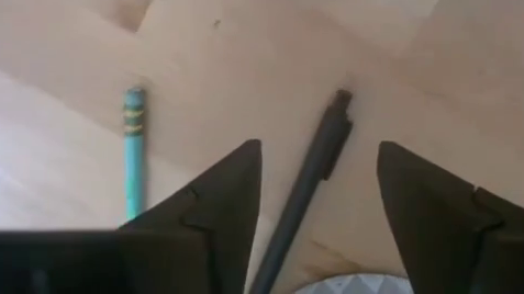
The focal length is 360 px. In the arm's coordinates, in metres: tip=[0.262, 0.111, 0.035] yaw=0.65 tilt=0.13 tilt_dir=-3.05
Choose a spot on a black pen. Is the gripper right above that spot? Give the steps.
Black pen: pixel (310, 169)
Spot straight below the gripper: (328, 117)
Offset right in the image ~ -0.006 m
Offset up in the image ~ -0.023 m
Image right, in the arm's axes = (cos(yaw), sin(yaw)) = (cos(0.65), sin(0.65)) = (0.796, 0.605)
Image up, in the arm's axes = (-sin(yaw), cos(yaw)) = (-0.605, 0.796)
Move = offset right * image right + offset up * image up = -0.006 * (0.796, 0.605) + (-0.023) * (-0.605, 0.796) = (0.009, -0.022) m
New position = tip + move = (0.262, 0.111) + (0.009, -0.022) = (0.271, 0.089) m
Length of the move = sqrt(0.009**2 + (-0.022)**2) = 0.024 m
Lined up (within 0.02 m)? 0.024 >= 0.02, so no
